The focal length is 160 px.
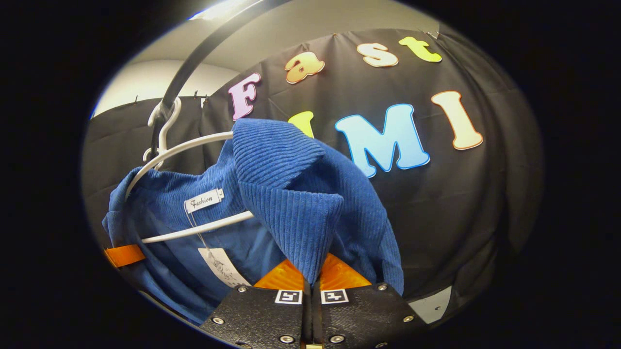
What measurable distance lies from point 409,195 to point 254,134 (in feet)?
2.068

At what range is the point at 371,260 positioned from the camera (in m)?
0.120

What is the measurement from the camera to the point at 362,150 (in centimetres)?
59.4

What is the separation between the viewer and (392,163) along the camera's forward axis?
555 mm

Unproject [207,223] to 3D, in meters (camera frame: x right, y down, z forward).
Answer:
(-0.111, 0.055, 0.132)

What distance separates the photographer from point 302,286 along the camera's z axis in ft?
0.252

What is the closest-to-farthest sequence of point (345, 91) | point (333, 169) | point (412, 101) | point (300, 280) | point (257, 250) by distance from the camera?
point (300, 280), point (333, 169), point (257, 250), point (412, 101), point (345, 91)

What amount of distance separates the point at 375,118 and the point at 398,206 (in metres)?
0.425

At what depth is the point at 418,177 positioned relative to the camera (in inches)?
20.35

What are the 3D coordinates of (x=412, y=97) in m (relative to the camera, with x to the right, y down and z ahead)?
(0.425, -0.388, 0.469)

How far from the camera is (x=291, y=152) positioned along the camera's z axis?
0.102 meters

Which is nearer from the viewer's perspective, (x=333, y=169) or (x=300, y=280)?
(x=300, y=280)

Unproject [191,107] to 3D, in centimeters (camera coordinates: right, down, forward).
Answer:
(-98.9, -66.5, 85.7)

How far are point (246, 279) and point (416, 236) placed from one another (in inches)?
27.52

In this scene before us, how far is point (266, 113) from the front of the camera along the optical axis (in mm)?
734

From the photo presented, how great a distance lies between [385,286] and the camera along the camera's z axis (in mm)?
61

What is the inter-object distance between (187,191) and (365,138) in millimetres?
604

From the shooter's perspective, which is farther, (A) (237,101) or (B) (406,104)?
(A) (237,101)

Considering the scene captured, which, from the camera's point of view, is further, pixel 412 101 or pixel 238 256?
pixel 412 101

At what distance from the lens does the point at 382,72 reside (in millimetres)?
490

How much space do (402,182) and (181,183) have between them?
2.180 feet

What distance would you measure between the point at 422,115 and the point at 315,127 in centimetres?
47.7

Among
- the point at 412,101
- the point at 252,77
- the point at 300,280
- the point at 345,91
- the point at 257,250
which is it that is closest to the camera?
the point at 300,280
